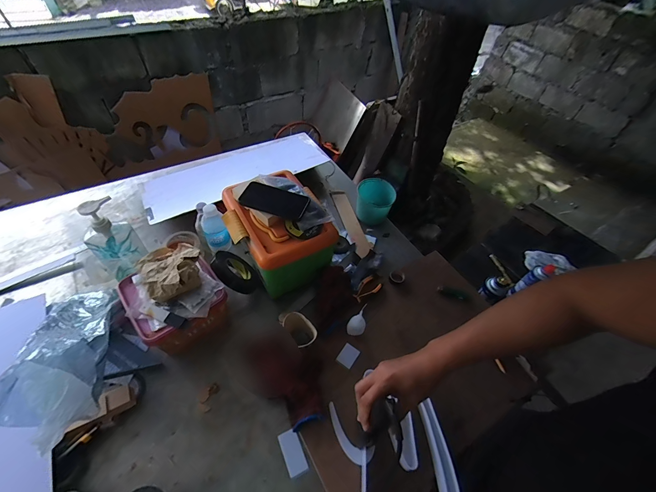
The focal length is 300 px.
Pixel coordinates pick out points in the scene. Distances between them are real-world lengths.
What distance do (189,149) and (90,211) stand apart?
4.262ft

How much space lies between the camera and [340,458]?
0.591 meters

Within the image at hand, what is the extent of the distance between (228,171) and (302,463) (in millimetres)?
882

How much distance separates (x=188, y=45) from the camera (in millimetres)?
1441

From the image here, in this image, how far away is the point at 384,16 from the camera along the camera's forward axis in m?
1.811

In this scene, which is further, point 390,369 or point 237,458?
point 237,458

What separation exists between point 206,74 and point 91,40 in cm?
47.7

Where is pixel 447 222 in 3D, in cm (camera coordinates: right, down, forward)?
(77.2, -14.9, 195.2)

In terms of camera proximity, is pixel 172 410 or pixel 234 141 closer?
pixel 172 410

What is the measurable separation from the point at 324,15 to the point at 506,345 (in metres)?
1.878

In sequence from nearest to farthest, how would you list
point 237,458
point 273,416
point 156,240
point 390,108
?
point 237,458
point 273,416
point 156,240
point 390,108

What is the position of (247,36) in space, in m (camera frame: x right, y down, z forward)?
(-0.415, -1.084, 1.556)

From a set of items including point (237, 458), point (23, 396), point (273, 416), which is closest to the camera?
point (23, 396)

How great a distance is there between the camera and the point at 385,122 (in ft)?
5.492

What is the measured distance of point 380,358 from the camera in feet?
2.349

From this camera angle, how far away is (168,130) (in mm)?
1650

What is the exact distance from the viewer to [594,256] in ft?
3.805

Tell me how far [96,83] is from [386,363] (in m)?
1.697

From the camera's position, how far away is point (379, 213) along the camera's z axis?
3.080ft

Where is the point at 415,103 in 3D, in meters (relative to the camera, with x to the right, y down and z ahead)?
(0.453, -0.736, 1.557)

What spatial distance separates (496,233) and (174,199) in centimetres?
119.3

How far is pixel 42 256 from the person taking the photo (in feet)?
2.776

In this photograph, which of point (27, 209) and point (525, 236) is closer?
point (27, 209)
